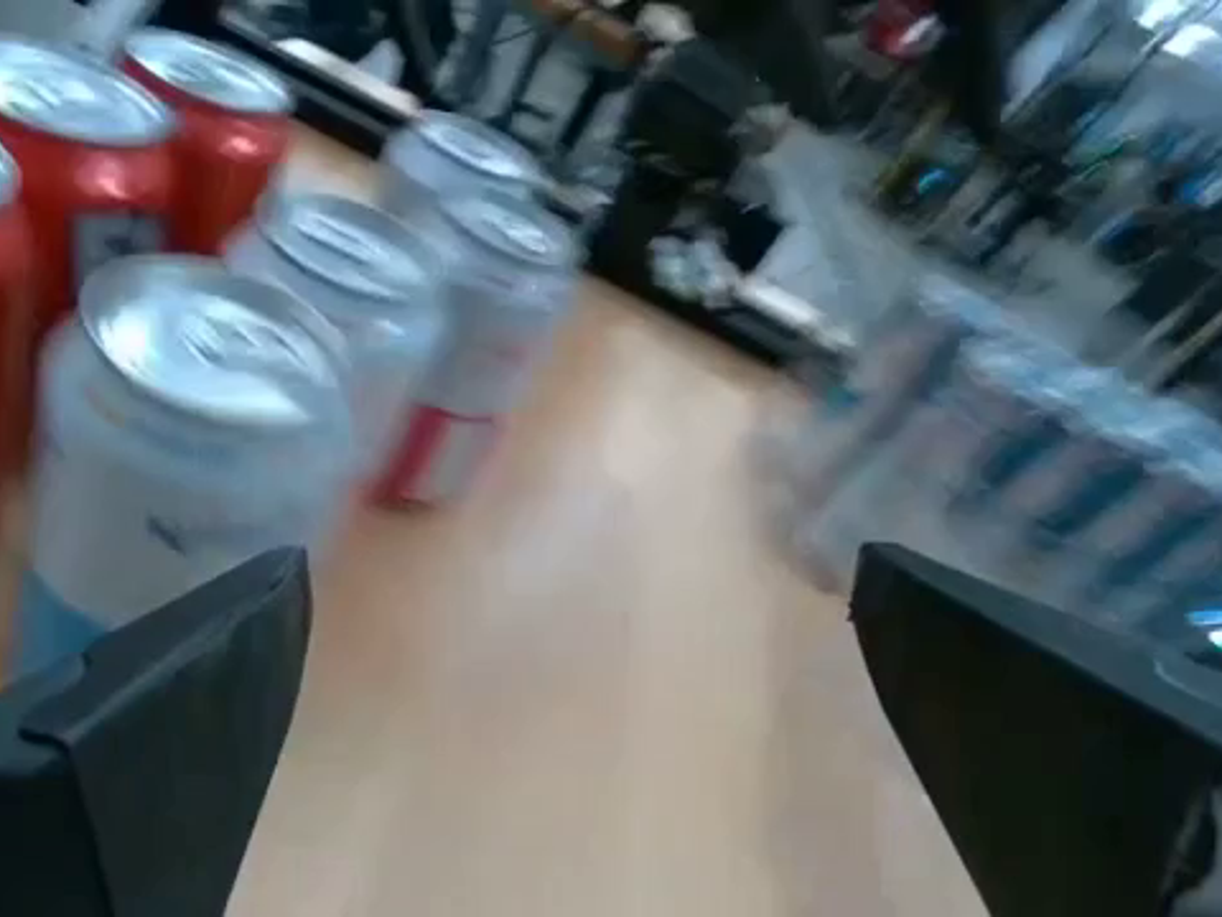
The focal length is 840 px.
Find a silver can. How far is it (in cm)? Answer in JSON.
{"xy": [182, 434], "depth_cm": 17.0}
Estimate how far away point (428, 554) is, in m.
0.339
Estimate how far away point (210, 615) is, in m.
0.086
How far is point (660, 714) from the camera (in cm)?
32.7
